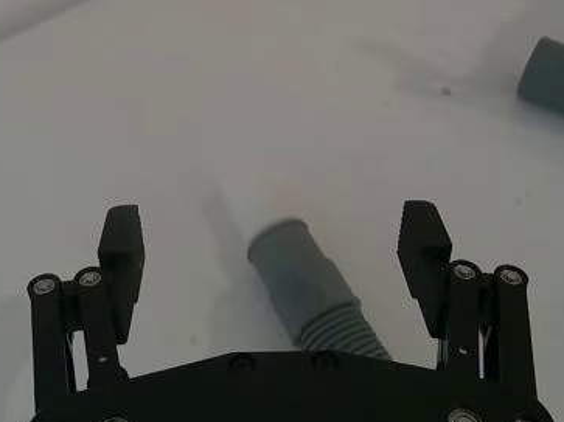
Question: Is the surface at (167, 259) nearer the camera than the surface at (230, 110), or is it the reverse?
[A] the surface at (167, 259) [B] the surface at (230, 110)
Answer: A

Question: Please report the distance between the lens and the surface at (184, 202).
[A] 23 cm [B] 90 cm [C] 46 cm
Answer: A

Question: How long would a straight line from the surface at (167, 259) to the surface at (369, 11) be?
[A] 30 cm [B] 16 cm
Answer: B

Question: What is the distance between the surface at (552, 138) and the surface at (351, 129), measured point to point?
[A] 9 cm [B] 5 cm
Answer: A

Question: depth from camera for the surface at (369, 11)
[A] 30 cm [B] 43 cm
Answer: A

